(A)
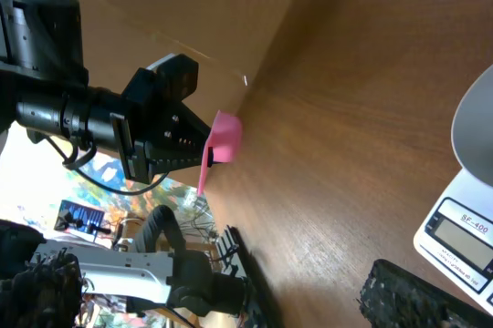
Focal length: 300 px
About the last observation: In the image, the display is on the right.
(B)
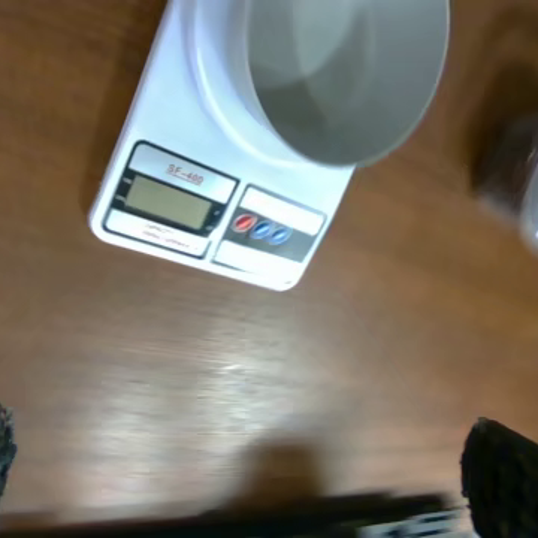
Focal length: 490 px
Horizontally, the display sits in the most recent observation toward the left.
